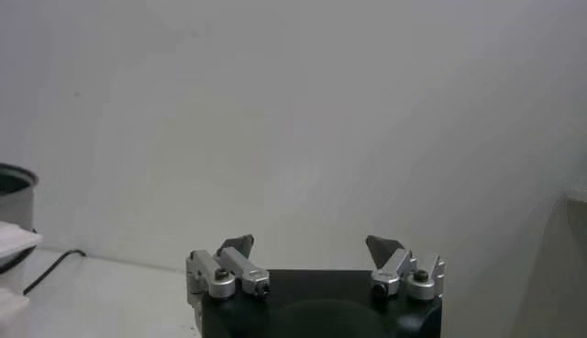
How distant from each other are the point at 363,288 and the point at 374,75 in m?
0.446

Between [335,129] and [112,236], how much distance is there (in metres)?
0.496

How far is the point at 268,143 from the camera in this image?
55.8 cm

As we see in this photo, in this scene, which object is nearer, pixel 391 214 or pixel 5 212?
pixel 5 212

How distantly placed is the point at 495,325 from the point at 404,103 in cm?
46.2

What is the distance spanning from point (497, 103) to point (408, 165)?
182mm

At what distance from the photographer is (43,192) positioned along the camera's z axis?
23.98 inches

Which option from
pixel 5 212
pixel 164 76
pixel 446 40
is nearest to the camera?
pixel 5 212

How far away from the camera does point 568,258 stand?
0.545 metres

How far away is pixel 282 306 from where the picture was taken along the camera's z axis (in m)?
0.135

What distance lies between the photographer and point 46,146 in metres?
0.594

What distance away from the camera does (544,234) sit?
0.542 metres

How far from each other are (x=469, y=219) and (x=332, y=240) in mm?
253

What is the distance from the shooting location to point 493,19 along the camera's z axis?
19.48 inches

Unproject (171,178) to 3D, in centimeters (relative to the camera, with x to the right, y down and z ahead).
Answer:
(-24.5, 1.6, 58.4)

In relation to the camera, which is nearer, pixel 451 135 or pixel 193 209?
pixel 451 135

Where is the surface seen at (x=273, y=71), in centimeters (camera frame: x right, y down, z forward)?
(-4.2, -17.7, 53.8)

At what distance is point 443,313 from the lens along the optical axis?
0.579 m

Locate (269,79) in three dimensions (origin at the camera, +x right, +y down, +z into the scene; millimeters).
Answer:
(-50, -163, 541)

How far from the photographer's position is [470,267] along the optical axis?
562mm

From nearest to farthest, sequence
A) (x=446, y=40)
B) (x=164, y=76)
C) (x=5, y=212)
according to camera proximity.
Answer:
(x=5, y=212) → (x=446, y=40) → (x=164, y=76)

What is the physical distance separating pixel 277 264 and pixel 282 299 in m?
0.469
